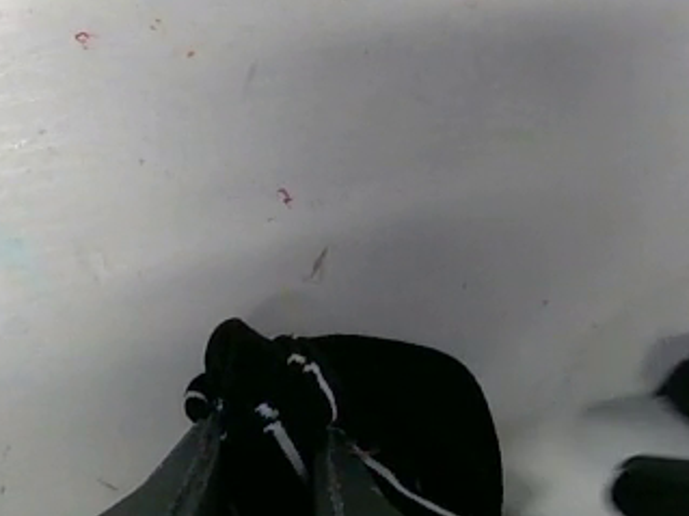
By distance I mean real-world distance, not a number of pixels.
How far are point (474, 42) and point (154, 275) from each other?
7.2cm

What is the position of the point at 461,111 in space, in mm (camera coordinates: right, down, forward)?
(21, -27, 160)

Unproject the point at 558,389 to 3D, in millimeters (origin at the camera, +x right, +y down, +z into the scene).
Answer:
(45, 28, 180)

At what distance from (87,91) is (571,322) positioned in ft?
0.343

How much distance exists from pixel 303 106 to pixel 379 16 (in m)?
0.020

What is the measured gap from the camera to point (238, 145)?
152 mm

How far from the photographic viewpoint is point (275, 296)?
0.524 feet

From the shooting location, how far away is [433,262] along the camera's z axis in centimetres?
16.6

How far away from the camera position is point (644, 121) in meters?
0.170

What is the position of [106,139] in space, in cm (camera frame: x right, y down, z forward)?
(-4.1, -2.0, 14.6)

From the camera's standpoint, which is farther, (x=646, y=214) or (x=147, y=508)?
(x=646, y=214)

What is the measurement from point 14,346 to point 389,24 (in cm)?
8.8

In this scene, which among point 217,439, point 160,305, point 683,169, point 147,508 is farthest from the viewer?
point 683,169

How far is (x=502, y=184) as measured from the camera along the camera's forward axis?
16.6 centimetres

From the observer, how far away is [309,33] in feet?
0.494

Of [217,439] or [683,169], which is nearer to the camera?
[217,439]

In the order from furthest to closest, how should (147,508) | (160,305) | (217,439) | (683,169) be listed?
(683,169), (160,305), (217,439), (147,508)

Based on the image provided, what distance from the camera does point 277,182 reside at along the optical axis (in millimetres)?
155

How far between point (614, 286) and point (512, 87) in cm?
4.7

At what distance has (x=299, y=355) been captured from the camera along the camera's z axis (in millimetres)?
155

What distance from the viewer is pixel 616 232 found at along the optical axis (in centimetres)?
17.5

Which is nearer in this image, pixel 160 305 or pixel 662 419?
pixel 160 305

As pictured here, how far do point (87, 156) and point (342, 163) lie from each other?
0.045 metres
